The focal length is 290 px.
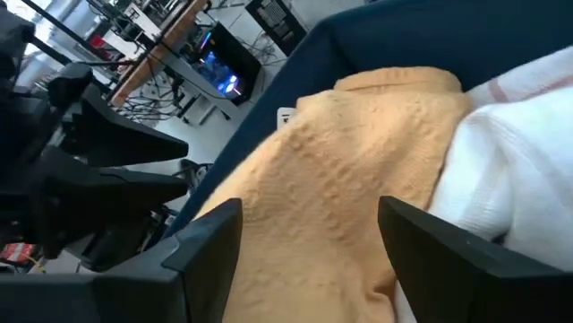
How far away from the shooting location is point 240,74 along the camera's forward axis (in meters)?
2.56

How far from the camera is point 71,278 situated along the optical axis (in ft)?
0.11

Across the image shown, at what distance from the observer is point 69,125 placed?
0.655 ft

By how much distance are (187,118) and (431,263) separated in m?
3.44

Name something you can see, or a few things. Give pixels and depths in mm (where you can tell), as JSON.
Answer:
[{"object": "white cloth", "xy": [510, 197]}, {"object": "towel", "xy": [340, 179], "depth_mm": 163}]

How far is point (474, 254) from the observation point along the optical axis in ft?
0.21

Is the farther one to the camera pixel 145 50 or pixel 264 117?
pixel 145 50

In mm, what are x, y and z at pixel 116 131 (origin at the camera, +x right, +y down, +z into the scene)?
(-124, -23, 213)

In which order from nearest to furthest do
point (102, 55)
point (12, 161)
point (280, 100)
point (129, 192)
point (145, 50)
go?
1. point (12, 161)
2. point (129, 192)
3. point (280, 100)
4. point (145, 50)
5. point (102, 55)

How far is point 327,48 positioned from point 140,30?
186.0 cm

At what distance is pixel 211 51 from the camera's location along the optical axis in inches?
95.55

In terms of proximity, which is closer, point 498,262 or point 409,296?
point 498,262

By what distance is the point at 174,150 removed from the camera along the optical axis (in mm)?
232

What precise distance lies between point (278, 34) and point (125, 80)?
1157 mm

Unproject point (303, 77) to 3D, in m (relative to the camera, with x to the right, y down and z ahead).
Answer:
(0.018, -0.078, 0.267)

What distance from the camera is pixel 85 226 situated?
0.547 ft

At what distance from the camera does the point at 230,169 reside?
252 mm

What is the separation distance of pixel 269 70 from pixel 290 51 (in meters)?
0.30
